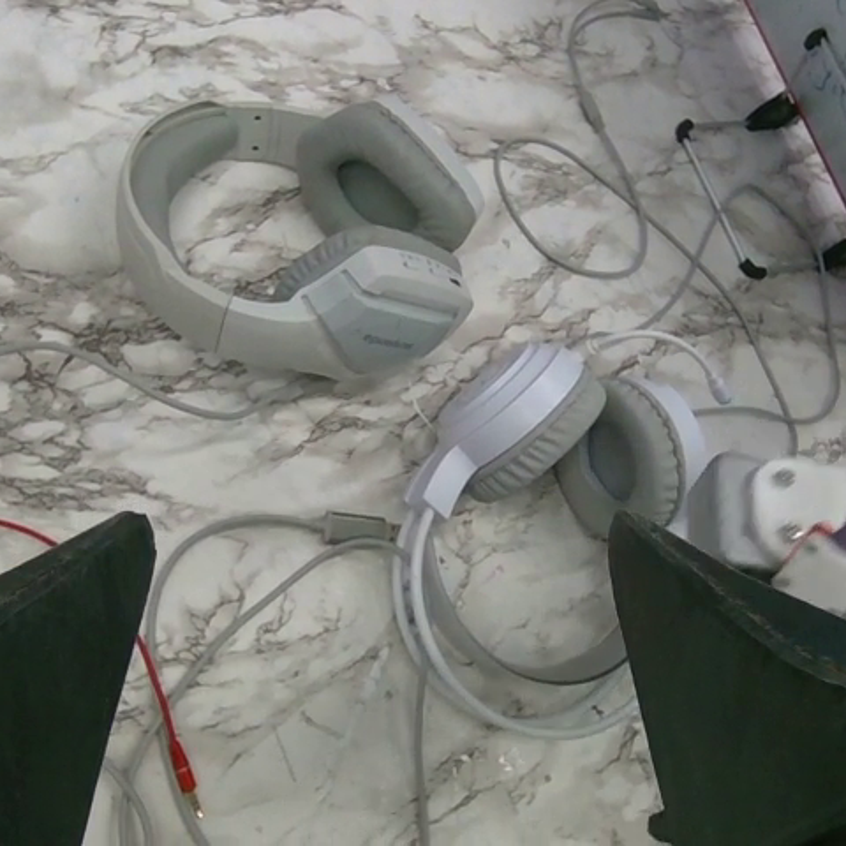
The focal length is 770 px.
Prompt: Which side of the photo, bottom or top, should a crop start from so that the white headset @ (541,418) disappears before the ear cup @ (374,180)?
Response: bottom

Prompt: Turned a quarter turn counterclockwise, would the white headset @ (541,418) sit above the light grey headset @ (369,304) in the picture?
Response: yes

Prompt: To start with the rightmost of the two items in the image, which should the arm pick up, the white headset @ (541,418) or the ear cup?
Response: the white headset

